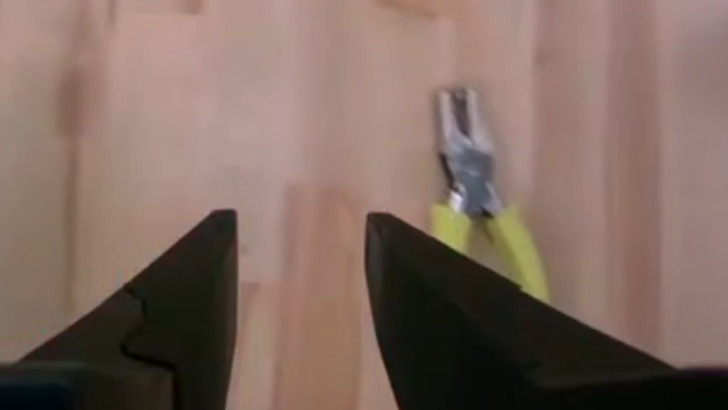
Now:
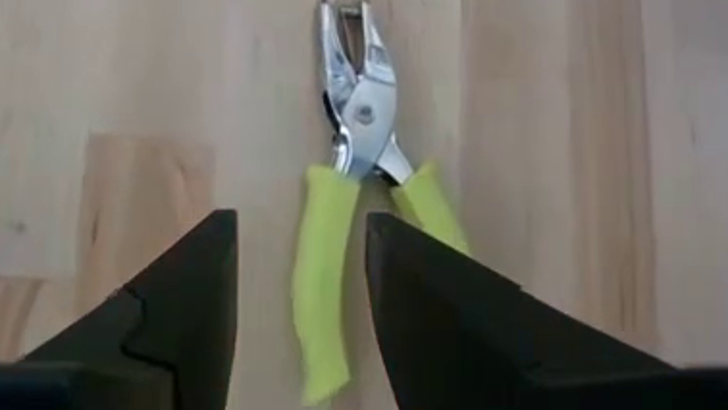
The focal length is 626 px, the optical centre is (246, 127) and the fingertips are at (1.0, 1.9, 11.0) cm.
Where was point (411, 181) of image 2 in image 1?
[503, 217]
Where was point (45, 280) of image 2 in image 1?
[259, 293]
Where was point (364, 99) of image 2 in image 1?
[471, 159]
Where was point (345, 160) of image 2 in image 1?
[460, 204]
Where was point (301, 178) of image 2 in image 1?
[426, 213]
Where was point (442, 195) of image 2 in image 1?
[524, 227]
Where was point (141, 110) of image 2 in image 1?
[320, 168]
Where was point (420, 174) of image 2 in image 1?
[509, 212]
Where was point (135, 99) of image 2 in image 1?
[315, 159]
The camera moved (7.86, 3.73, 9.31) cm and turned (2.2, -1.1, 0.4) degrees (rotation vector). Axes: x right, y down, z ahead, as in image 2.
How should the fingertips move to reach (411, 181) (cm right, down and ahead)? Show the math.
Match in image 1: (503, 217)
Lens distortion: small
Without the rotation = (503, 217) rotated by (-2.2, 1.1, -0.4) degrees = (520, 241)
Disparity in x = 520 − 411 = 109 px
Pixels from centre = 520 − 246 = 274 px
Depth = (focal length × move right − pixels from centre × move ahead) ÷ disparity = (626 × 7.86 − 274 × 9.31) ÷ 109 = (4920.36 − 2550.94) ÷ 109 = 2369.42 ÷ 109 = 21.7 cm
Right of the camera = (x − centre x) × depth ÷ focal length = (411 − 246) × 21.7 ÷ 626 = 5.7 cm
Down from the camera = (y − centre y) × depth ÷ focal length = (181 − 127) × 21.7 ÷ 626 = 1.9 cm
From the fingertips = (right, down, depth) − fingertips = (5.7, 1.9, 21.7) − (1.0, 1.9, 11.0) = (4.7, 0.0, 10.7) cm
Between the fingers? no
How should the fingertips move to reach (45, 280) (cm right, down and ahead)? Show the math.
Match in image 1: (259, 293)
Lens distortion: small
Without the rotation = (259, 293) rotated by (-2.2, 1.1, -0.4) degrees = (272, 319)
Disparity in x = 272 − 45 = 227 px
Pixels from centre = 272 − 246 = 26 px
Depth = (focal length × move right − pixels from centre × move ahead) ÷ disparity = (626 × 7.86 − 26 × 9.31) ÷ 227 = (4920.36 − 242.06) ÷ 227 = 4678.3 ÷ 227 = 20.6 cm
Right of the camera = (x − centre x) × depth ÷ focal length = (45 − 246) × 20.6 ÷ 626 = -6.6 cm
Down from the camera = (y − centre y) × depth ÷ focal length = (280 − 127) × 20.6 ÷ 626 = 5.0 cm
From the fingertips = (right, down, depth) − fingertips = (-6.6, 5.0, 20.6) − (1.0, 1.9, 11.0) = (-7.6, 3.1, 9.6) cm
Between the fingers? no
